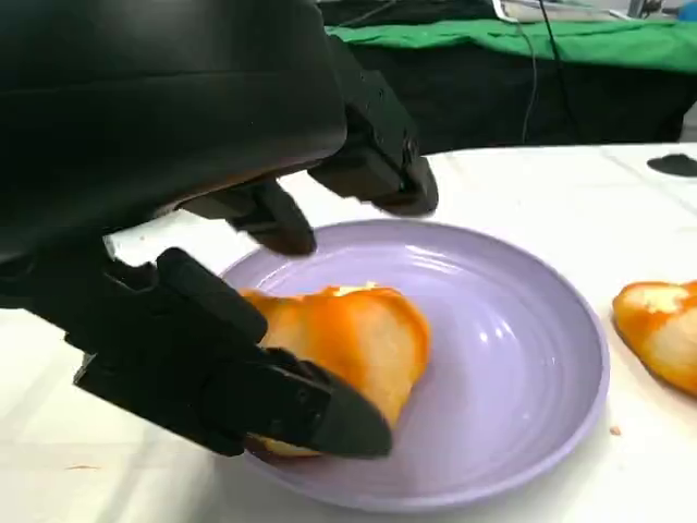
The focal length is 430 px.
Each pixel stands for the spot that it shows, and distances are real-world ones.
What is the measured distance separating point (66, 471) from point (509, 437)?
0.183 meters

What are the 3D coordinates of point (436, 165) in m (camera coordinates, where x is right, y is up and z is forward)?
(0.088, 0.105, 0.460)

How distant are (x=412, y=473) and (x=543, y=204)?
0.282 metres

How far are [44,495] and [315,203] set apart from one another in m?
0.280

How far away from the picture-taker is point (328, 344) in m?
0.159

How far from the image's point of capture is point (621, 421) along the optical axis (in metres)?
0.185

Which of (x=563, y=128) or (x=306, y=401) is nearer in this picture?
(x=306, y=401)

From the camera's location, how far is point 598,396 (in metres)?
0.164

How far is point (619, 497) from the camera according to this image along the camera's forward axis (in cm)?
15.7

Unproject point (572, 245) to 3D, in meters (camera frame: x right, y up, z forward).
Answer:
(0.158, 0.013, 0.310)

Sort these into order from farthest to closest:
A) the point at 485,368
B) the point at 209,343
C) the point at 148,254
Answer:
1. the point at 148,254
2. the point at 485,368
3. the point at 209,343

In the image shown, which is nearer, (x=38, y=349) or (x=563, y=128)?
(x=38, y=349)

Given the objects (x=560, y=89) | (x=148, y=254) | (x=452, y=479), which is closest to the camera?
(x=452, y=479)

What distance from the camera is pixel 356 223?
0.296m

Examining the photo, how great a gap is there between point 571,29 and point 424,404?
29.05 inches

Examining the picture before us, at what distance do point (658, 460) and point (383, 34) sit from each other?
706mm

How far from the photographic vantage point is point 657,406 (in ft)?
0.623

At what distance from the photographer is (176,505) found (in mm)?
162

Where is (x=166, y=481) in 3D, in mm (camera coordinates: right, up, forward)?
(-75, -88, 170)

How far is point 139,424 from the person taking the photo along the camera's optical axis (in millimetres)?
194

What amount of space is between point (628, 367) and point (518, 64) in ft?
1.950

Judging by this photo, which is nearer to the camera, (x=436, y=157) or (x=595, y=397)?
(x=595, y=397)

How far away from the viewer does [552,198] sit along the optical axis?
0.378 meters
